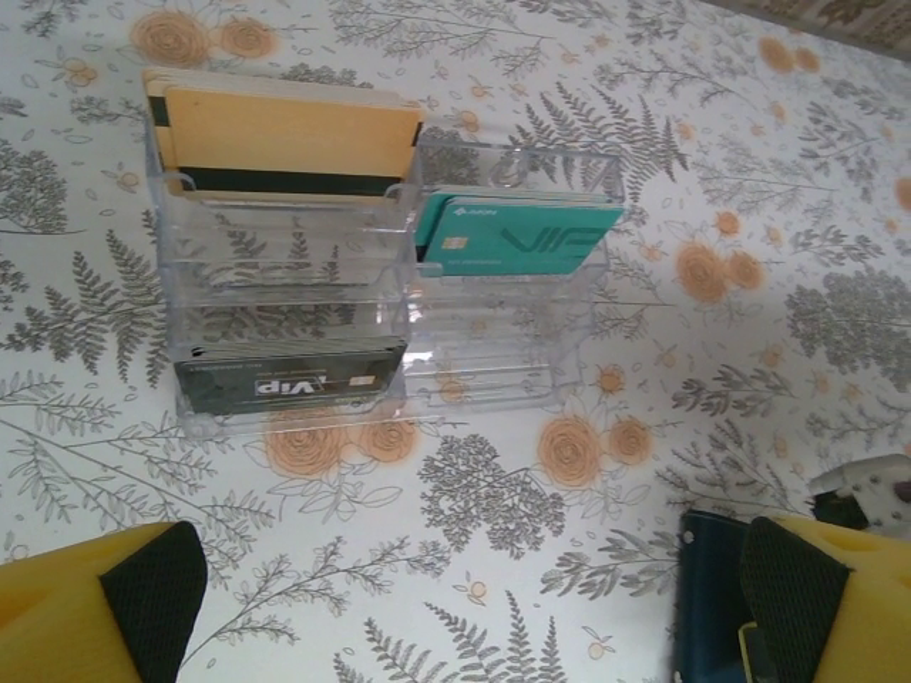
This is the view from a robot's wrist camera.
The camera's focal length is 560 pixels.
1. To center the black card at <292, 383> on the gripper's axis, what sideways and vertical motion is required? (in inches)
left by 3.1 in; down by 2.1 in
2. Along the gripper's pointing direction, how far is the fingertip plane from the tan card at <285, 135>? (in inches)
about 5.7 in
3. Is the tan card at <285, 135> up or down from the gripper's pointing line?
up
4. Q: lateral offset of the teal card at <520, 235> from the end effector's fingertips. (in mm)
right by 25 mm
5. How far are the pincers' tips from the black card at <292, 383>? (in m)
about 0.174 m
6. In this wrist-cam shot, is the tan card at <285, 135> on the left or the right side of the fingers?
left
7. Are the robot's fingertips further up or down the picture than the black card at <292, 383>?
down
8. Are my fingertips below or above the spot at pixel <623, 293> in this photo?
below
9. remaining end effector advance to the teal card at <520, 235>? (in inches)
about 7.1 in
